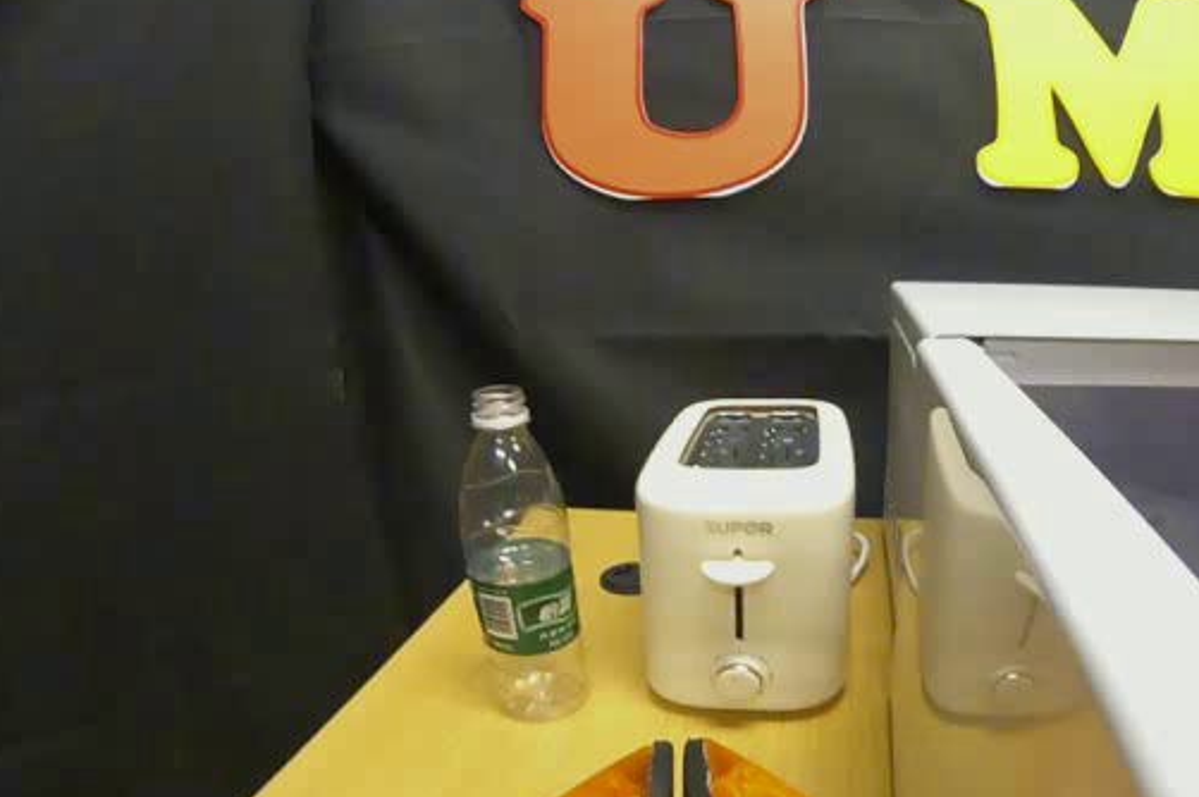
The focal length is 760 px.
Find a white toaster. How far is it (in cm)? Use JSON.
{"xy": [746, 492], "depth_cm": 37.7}
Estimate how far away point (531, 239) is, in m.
0.711
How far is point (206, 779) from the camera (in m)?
0.565
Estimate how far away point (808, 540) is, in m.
0.371
